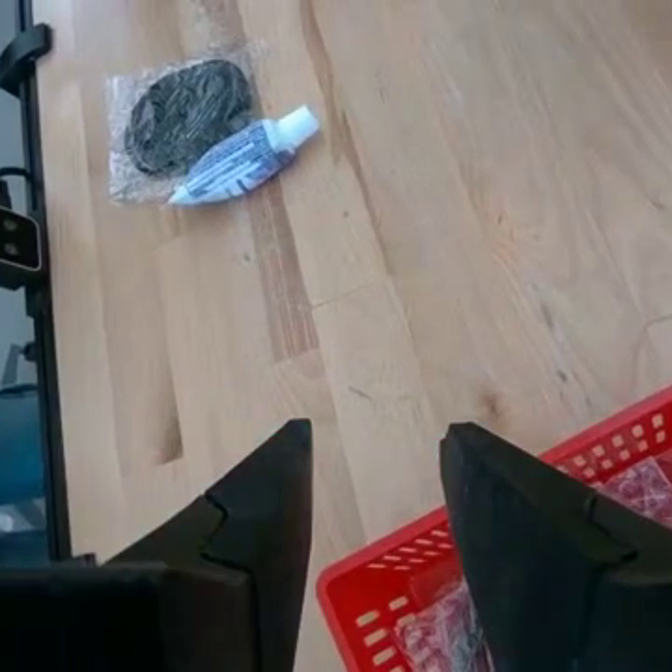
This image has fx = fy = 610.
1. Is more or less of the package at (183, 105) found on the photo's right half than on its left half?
less
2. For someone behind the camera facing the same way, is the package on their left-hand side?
yes
